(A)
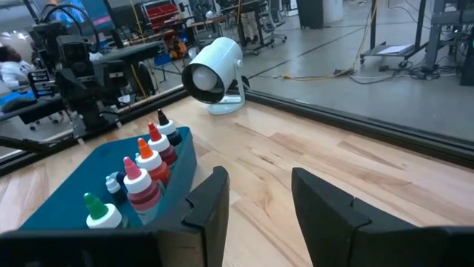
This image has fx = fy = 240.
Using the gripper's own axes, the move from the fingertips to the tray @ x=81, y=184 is 259 mm to the left, 151 mm down and 230 mm forward.
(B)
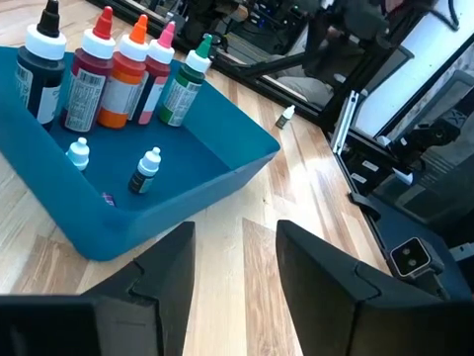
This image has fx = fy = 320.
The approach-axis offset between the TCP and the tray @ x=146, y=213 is 93 mm.
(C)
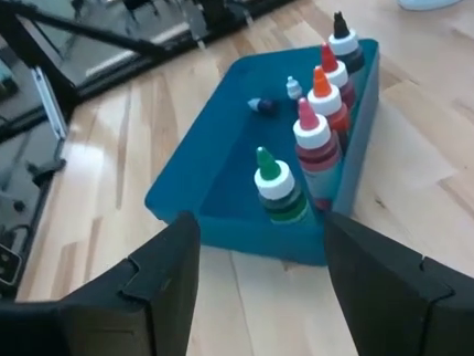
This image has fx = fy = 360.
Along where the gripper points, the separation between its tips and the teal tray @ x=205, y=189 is 285 mm.
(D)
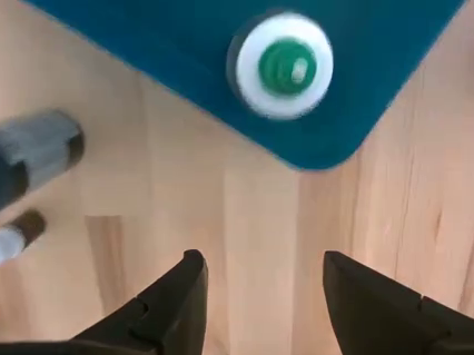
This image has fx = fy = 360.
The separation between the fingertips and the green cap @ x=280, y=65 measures 57 mm.
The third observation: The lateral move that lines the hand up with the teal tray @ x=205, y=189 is 38 mm to the left.
